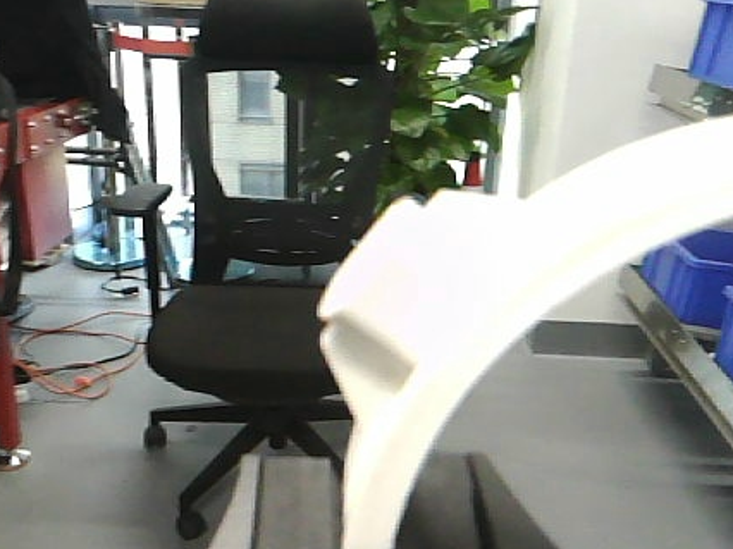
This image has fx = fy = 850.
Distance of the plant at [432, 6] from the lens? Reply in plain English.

Its depth is about 2.53 m.

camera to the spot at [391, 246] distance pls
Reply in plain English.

Depth: 0.10 m.

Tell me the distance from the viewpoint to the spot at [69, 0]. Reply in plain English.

1.94 m, roughly.

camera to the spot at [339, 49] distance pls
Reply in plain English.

1.90 m or so.

